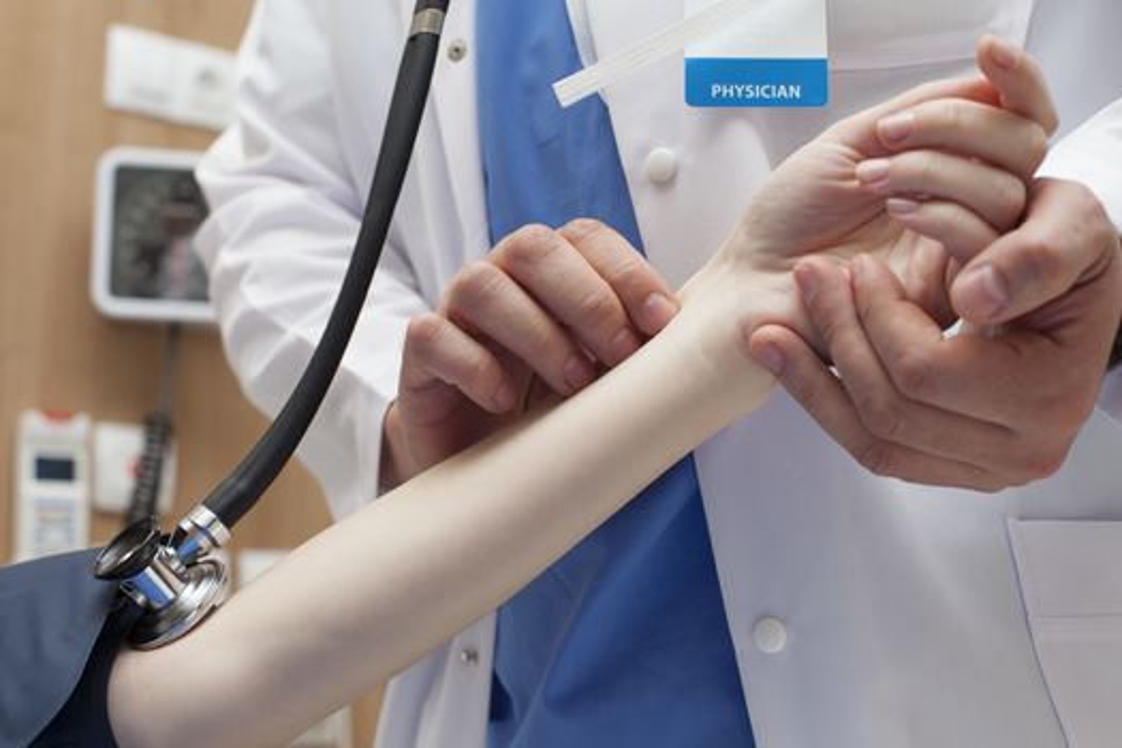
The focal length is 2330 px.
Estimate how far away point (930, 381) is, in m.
0.864
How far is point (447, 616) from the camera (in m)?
0.971
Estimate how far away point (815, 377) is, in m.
0.914
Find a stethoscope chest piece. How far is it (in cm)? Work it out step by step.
Location: (161, 584)
Endpoints: (114, 539), (199, 620)
Size in pixels = √((199 - 114)² + (620 - 539)²) = 117 px
Actual size ≈ 5.0 cm
Distance from the camera = focal length × actual size / size in pixels = 2330 × 5.0 / 117 = 99.6 cm
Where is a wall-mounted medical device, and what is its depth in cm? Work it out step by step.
Location: (148, 238)
Endpoints: (142, 148), (154, 321)
Size in pixels = √((154 - 142)² + (321 - 148)²) = 173 px
Actual size ≈ 14.4 cm
Distance from the camera = focal length × actual size / size in pixels = 2330 × 14.4 / 173 = 193.9 cm
